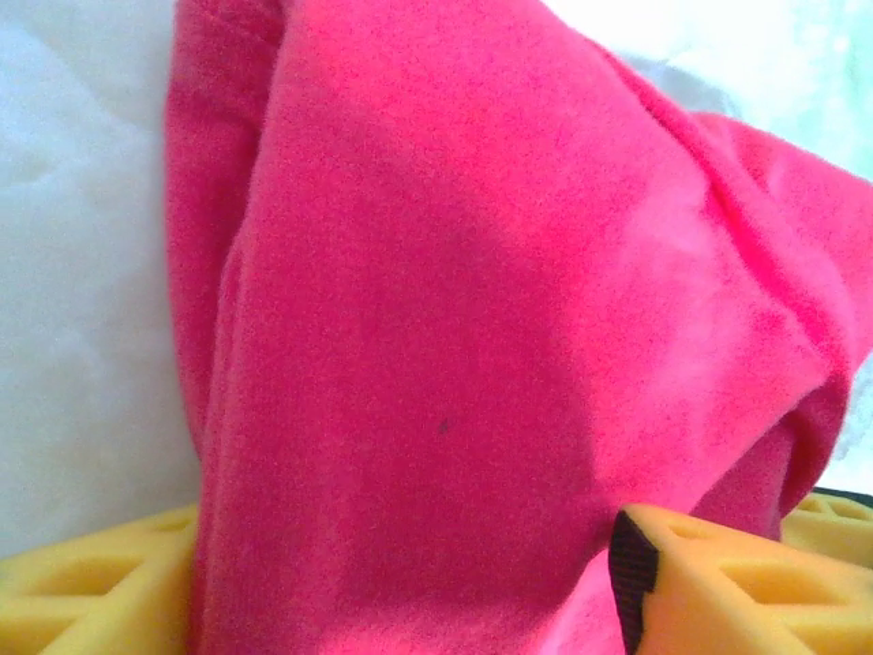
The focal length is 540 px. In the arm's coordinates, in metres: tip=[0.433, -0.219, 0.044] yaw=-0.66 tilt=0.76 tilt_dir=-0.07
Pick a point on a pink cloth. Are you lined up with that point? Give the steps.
Pink cloth: at (498, 299)
Where the gripper would land if lowered vertically: (432, 527)
Gap right in the image ≈ 0.007 m
Gap up in the image ≈ 0.040 m
Image right, in the arm's axes = (cos(yaw), sin(yaw)) = (cos(-0.66), sin(-0.66)) = (0.790, -0.613)
Image up, in the arm's axes = (-sin(yaw), cos(yaw)) = (0.613, 0.790)
Move = gap right × image right + gap up × image up = 0.007 × (0.790, -0.613) + 0.040 × (0.613, 0.790) = (0.030, 0.027) m
New position = tip + move = (0.433, -0.219) + (0.030, 0.027) = (0.463, -0.192) m
Length of the move = √(0.030² + 0.027²) = 0.040 m
Lined up (within 0.02 m)? 0.040 ≥ 0.02, so no
